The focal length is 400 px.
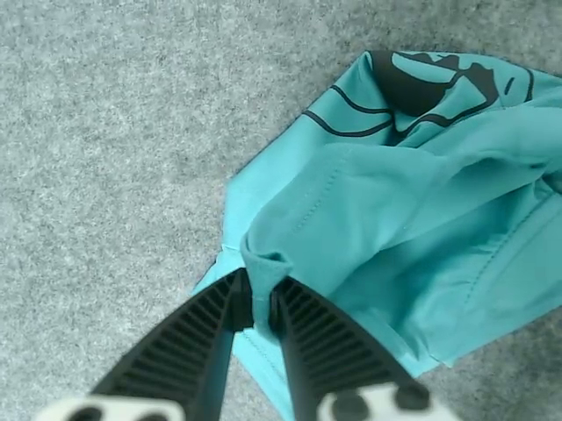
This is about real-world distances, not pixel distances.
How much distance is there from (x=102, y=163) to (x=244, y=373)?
0.496 feet

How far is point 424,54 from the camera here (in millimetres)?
190

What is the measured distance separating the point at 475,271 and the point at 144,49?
7.52 inches

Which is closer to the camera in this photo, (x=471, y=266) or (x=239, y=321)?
(x=239, y=321)

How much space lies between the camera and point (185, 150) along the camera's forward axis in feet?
0.712

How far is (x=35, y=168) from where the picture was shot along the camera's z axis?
0.223 meters

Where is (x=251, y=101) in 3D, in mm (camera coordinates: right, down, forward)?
(-12, -55, 209)

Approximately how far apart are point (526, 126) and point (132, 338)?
9.52 inches

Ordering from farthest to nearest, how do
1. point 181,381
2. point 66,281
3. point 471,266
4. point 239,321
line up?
1. point 66,281
2. point 471,266
3. point 239,321
4. point 181,381

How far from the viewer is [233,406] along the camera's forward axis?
0.263m

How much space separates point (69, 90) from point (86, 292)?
11.9 centimetres

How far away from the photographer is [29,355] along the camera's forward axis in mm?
262

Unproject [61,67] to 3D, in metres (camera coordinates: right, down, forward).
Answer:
(-0.111, -0.072, 0.210)

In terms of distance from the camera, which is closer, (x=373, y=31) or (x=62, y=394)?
(x=373, y=31)

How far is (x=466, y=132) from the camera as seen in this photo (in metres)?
0.164

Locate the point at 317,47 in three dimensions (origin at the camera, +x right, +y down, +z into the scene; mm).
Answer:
(22, -79, 200)

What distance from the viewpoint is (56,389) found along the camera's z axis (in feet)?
0.884

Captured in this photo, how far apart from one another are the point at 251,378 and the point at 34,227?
0.158m

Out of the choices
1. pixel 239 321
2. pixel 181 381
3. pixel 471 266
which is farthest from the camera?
pixel 471 266

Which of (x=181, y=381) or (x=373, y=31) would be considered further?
(x=373, y=31)

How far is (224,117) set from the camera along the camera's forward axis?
0.695 feet

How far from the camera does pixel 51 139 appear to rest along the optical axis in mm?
219

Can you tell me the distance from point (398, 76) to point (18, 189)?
0.212 m
